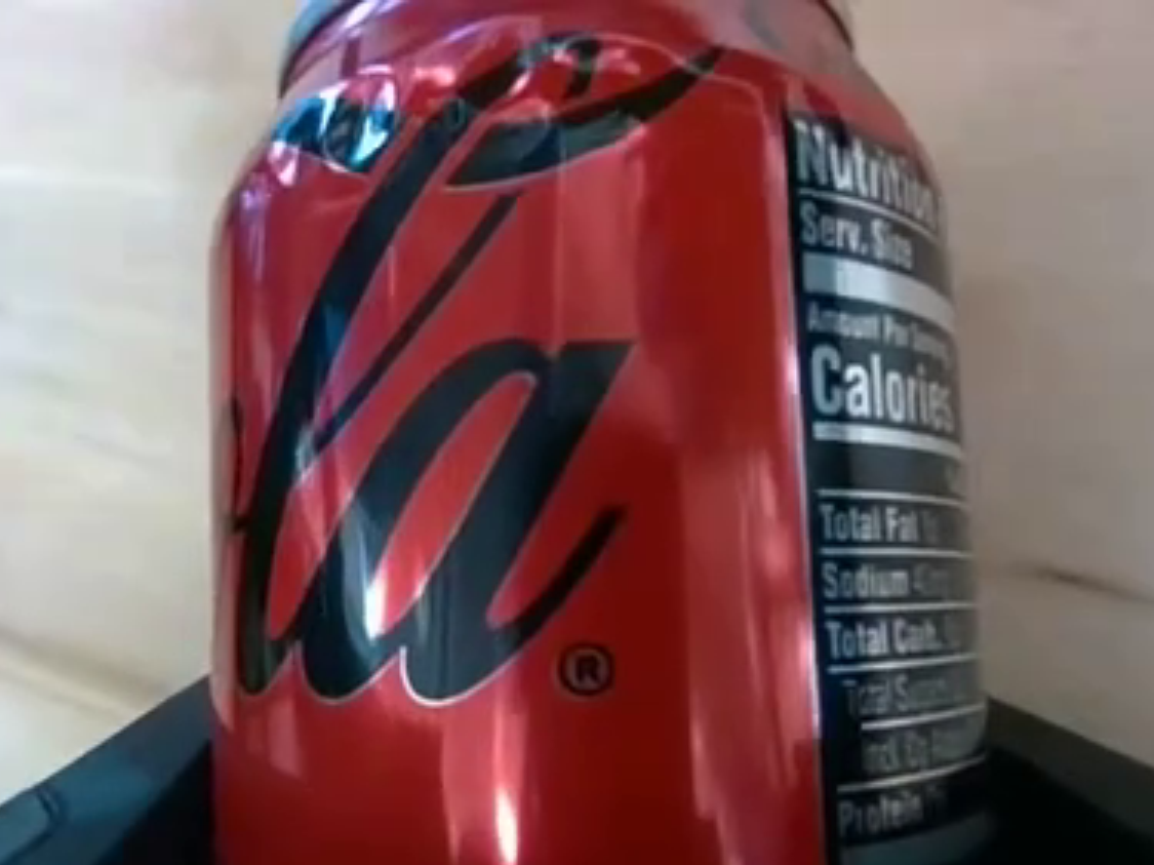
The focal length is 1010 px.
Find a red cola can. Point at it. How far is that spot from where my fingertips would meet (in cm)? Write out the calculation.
Where the fingertips would meet: pixel (612, 722), depth ≈ 10.9 cm
Red cola can: pixel (601, 814), depth ≈ 5.8 cm
Forward = object depth - fingertip depth = 5.8 - 10.9 = -5.1 cm
Right of the fingertips ≈ -0.6 cm
Down from the fingertips ≈ -0.3 cm
Total distance = √(forward² + right² + down²) = √((-5.1)² + (-0.6)² + (-0.3)²) = 5.1 cm
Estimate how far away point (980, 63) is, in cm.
10.0
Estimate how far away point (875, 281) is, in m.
0.063
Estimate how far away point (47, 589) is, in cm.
14.1
